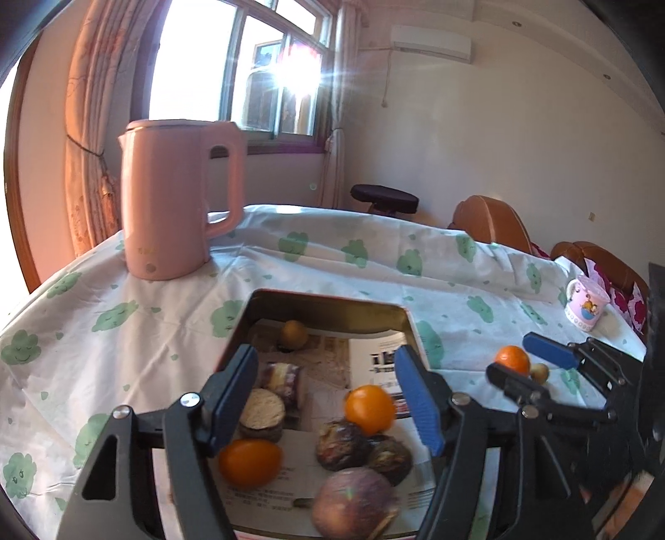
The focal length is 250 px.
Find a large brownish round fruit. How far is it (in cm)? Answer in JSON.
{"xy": [351, 502], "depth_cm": 8.6}
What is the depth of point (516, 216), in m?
1.178
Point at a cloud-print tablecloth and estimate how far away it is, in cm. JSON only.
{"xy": [137, 332], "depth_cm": 20.9}
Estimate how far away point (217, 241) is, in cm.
39.6
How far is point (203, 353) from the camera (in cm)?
20.9
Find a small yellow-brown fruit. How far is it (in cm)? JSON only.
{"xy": [294, 332], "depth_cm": 22.1}
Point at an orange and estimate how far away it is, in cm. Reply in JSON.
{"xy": [369, 408], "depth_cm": 15.3}
